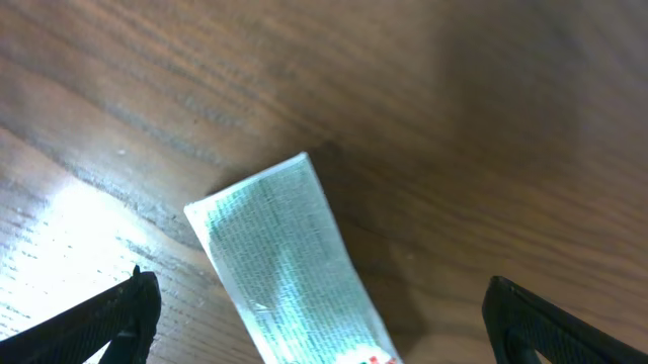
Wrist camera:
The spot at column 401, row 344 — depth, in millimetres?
~164 mm
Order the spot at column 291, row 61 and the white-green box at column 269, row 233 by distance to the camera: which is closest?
the white-green box at column 269, row 233
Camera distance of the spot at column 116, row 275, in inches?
~5.6 in
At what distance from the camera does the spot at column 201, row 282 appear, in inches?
~5.8 in
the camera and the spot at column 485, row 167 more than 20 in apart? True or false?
false
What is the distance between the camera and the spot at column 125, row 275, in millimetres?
~142 mm
